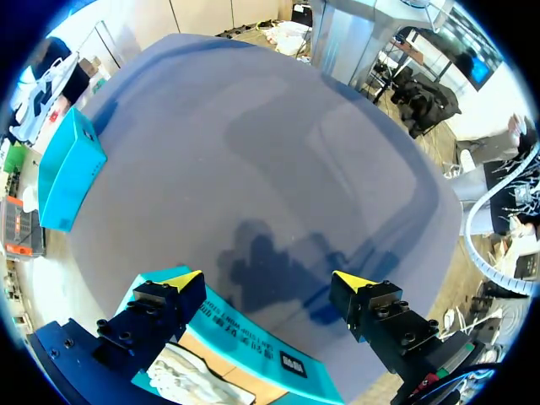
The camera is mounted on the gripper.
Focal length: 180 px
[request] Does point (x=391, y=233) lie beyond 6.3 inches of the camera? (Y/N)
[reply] Y.
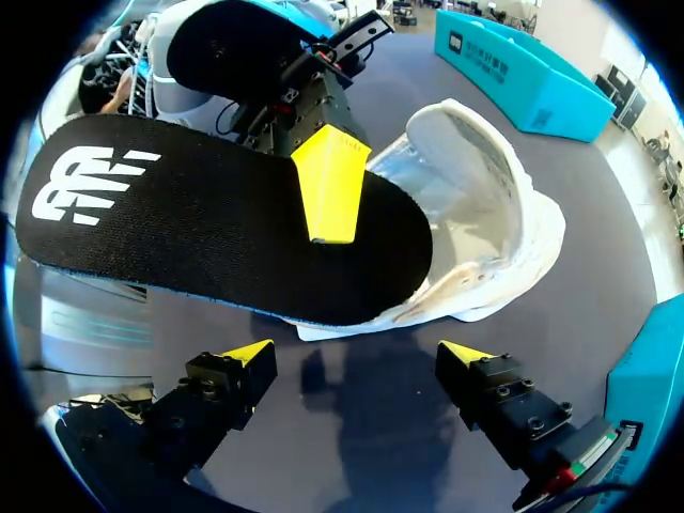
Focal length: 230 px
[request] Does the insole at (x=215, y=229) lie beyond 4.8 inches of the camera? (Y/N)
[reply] N.
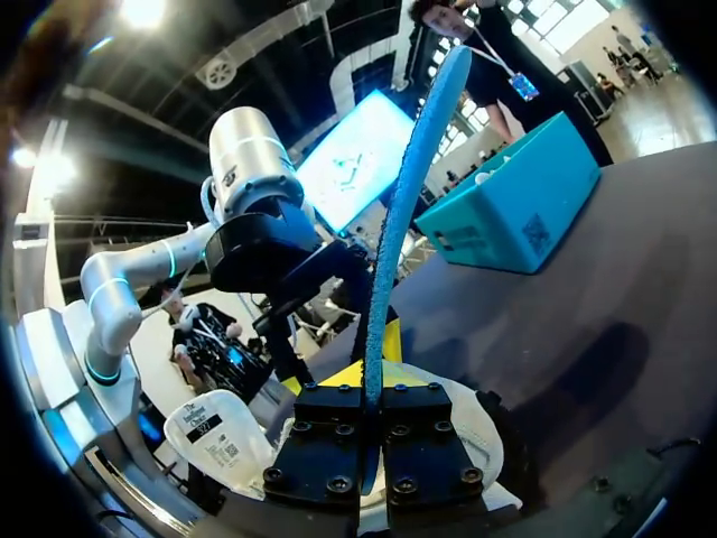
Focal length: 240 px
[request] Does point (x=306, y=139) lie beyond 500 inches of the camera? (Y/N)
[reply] N.
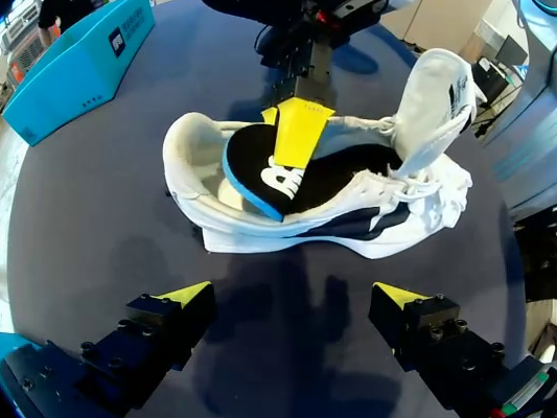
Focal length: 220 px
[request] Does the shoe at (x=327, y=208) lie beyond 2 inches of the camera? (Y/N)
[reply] Y.
